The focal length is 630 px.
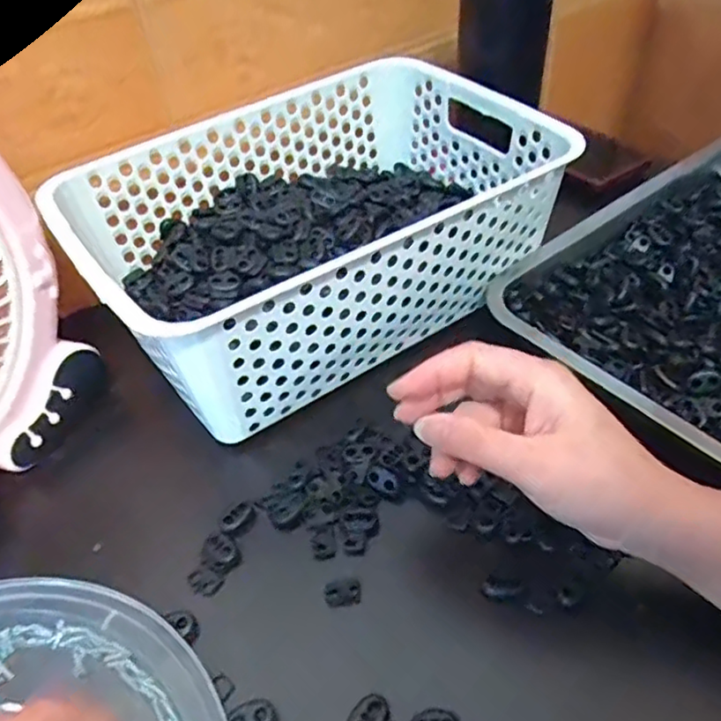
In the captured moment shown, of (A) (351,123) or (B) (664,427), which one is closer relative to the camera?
(B) (664,427)

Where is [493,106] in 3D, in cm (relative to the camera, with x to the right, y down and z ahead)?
(10.1, -19.4, 48.6)

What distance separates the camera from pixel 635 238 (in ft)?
1.639

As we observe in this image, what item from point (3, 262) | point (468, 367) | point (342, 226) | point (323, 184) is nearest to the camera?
point (468, 367)

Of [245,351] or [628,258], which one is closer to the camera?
[245,351]

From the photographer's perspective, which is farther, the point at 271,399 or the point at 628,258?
the point at 628,258

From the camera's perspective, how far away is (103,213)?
469 mm

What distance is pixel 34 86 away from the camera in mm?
463

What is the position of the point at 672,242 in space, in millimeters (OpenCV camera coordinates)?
(246, -93, 499)

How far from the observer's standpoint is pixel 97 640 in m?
0.307

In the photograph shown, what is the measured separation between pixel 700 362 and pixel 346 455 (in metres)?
0.236

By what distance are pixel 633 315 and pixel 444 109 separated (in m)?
0.234

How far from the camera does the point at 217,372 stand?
34.3 cm

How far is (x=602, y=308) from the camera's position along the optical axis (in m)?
0.432

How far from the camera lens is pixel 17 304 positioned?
1.269 feet

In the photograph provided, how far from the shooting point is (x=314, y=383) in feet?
1.303

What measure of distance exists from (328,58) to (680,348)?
43.4 cm

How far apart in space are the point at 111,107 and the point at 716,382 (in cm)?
47.4

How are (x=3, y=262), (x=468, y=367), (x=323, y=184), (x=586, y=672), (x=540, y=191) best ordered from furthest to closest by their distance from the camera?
(x=323, y=184), (x=540, y=191), (x=3, y=262), (x=586, y=672), (x=468, y=367)

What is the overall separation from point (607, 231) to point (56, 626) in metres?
0.457

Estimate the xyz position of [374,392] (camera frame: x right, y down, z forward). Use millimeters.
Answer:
(10, 23, 453)

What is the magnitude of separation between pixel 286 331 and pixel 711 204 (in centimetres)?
38.3

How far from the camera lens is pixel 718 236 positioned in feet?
1.612
